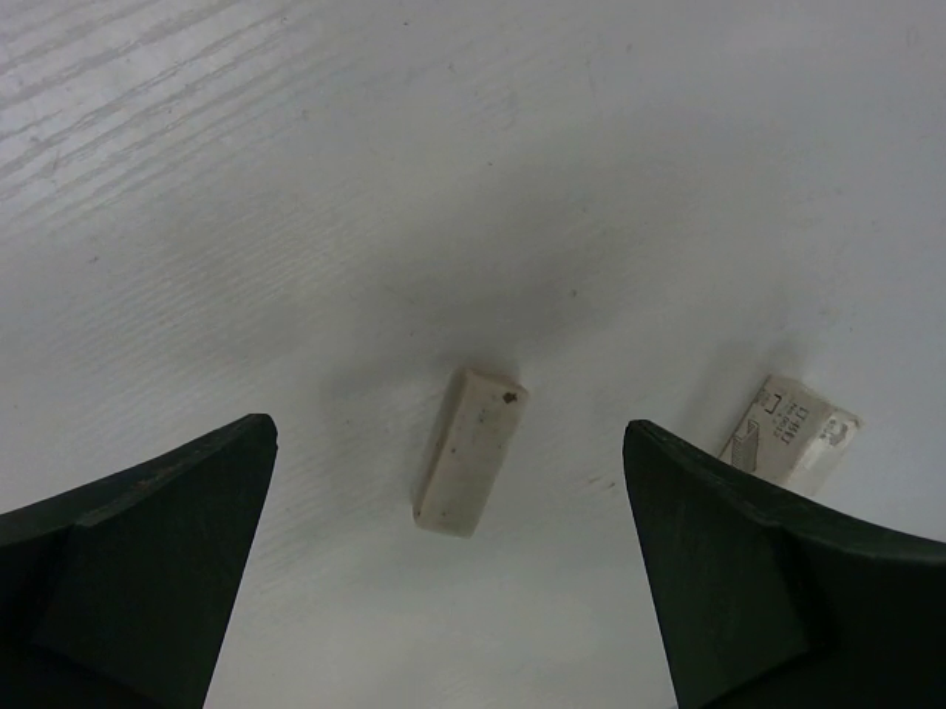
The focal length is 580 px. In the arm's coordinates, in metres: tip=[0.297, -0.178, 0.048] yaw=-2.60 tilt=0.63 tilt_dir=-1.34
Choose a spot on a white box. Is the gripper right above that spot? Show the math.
White box: at (793, 435)
Spot straight below the gripper: (426, 387)
Gap right in the image ~ 0.116 m
Gap up in the image ~ -0.017 m
Image right, in the arm's axes = (cos(yaw), sin(yaw)) = (cos(-2.60), sin(-2.60)) = (-0.857, -0.516)
Image up, in the arm's axes = (-sin(yaw), cos(yaw)) = (0.516, -0.857)
Move = gap right * image right + gap up * image up = 0.116 * (-0.857, -0.516) + (-0.017) * (0.516, -0.857) = (-0.108, -0.045) m
Target = tip + move = (0.297, -0.178) + (-0.108, -0.045) = (0.189, -0.223) m
Distance to move = sqrt((-0.108)**2 + (-0.045)**2) = 0.117 m
Lined up (within 0.02 m)? 0.117 >= 0.02, so no
